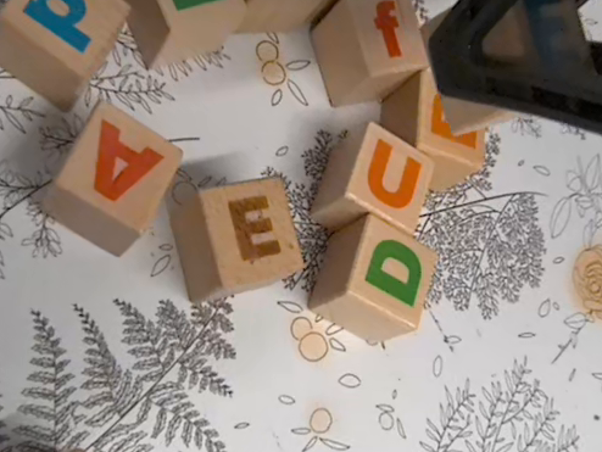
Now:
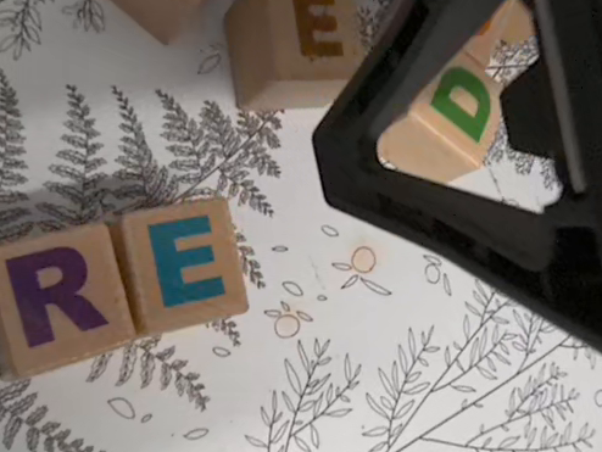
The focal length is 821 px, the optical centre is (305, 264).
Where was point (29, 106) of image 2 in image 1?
out of view
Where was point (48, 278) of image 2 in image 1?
out of view
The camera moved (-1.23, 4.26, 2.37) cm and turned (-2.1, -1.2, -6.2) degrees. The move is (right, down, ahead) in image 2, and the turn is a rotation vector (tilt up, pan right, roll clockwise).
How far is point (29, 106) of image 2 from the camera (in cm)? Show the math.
In image 1: out of view, so can't triangulate
Depth by eye ≈ 22.6 cm
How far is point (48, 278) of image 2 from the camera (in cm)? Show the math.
In image 1: out of view, so can't triangulate
Depth by eye ≈ 19.3 cm
